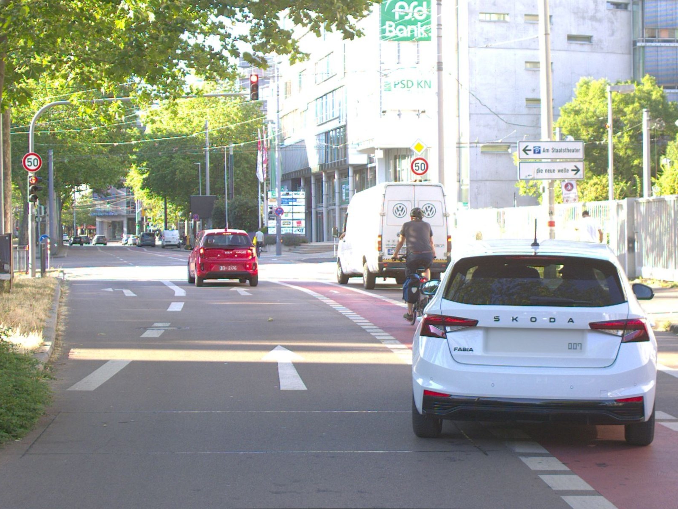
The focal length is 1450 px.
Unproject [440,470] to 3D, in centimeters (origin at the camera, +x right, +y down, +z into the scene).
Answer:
(64, 136, 926)

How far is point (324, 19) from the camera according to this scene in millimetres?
21311

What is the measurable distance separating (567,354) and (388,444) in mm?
1473

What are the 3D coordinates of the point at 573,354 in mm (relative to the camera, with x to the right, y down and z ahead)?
(1534, 649, 9497)

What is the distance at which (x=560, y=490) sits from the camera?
8.64 meters

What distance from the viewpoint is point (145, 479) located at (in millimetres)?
8773

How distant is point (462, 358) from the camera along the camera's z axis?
31.6ft

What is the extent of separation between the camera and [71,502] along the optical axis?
8.04 m

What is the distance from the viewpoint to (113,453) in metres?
9.66

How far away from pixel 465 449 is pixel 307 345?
27.7ft

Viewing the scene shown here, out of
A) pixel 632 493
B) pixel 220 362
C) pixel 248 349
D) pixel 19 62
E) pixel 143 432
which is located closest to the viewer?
pixel 632 493

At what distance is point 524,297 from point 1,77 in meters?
11.7

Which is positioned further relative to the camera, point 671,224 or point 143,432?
point 671,224

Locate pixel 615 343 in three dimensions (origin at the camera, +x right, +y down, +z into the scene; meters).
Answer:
(1.81, 0.58, 9.51)

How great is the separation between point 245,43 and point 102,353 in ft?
16.9

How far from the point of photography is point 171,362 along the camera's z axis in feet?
52.2

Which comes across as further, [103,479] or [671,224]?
[671,224]

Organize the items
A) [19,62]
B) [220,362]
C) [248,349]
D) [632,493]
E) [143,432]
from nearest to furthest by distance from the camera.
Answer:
[632,493], [143,432], [220,362], [248,349], [19,62]

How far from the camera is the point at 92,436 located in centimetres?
1043

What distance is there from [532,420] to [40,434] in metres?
3.55

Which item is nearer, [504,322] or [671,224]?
[504,322]

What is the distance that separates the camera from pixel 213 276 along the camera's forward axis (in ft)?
122

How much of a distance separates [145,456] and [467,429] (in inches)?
89.0
